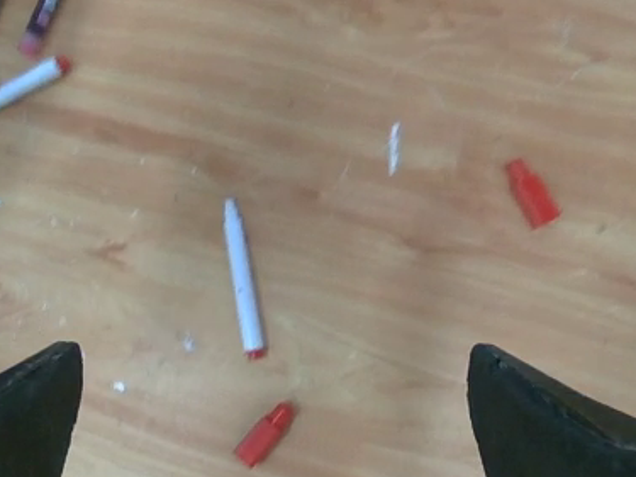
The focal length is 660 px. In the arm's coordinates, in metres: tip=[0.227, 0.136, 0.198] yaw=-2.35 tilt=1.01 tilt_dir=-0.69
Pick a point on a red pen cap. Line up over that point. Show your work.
Red pen cap: at (270, 428)
Where the gripper would land: (312, 361)
Gap right in the picture ≈ -0.020 m
Gap up in the picture ≈ -0.032 m
Picture right, in the arm's axes = (cos(yaw), sin(yaw)) = (cos(-2.35), sin(-2.35)) = (-0.703, -0.711)
Picture up, in the arm's axes = (-sin(yaw), cos(yaw)) = (0.711, -0.703)
Move = gap right × picture right + gap up × picture up = -0.020 × (-0.703, -0.711) + (-0.032) × (0.711, -0.703) = (-0.009, 0.037) m
Target = tip + move = (0.227, 0.136) + (-0.009, 0.037) = (0.218, 0.173) m
Length of the move = √((-0.009)² + 0.037²) = 0.038 m
Lined up to begin with (within 0.02 m)? 0.038 ≥ 0.02, so no
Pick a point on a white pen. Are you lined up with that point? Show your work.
White pen: at (233, 219)
Where the gripper would land: (312, 361)
Gap right in the picture ≈ -0.041 m
Gap up in the picture ≈ 0.071 m
Picture right, in the arm's axes = (cos(yaw), sin(yaw)) = (cos(-2.35), sin(-2.35)) = (-0.703, -0.711)
Picture up, in the arm's axes = (-sin(yaw), cos(yaw)) = (0.711, -0.703)
Move = gap right × picture right + gap up × picture up = -0.041 × (-0.703, -0.711) + 0.071 × (0.711, -0.703) = (0.079, -0.021) m
Target = tip + move = (0.227, 0.136) + (0.079, -0.021) = (0.306, 0.115) m
Length of the move = √(0.079² + (-0.021)²) = 0.082 m
Lined up (within 0.02 m)? 0.082 ≥ 0.02, so no
